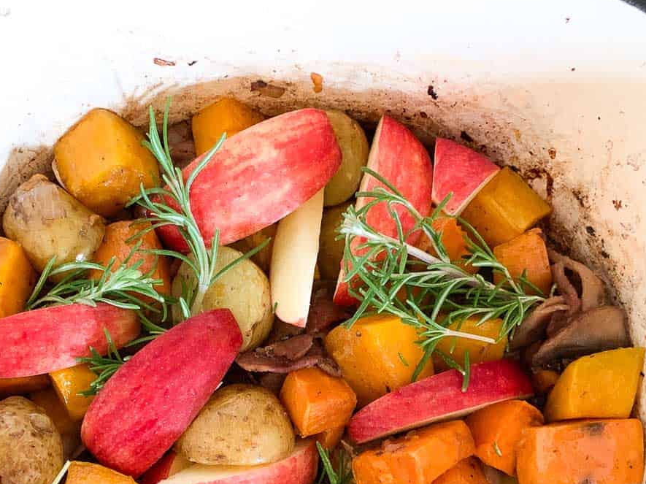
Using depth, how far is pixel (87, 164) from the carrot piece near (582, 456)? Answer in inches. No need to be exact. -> Approx. 8 inches
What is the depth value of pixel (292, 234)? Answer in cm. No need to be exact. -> Approx. 46 centimetres
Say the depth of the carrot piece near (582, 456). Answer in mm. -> Approx. 433 millimetres
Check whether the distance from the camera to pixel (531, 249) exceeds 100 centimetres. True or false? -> False
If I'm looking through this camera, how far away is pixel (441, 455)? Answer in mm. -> Approx. 436 millimetres
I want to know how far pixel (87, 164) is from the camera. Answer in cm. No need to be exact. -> Approx. 46 centimetres
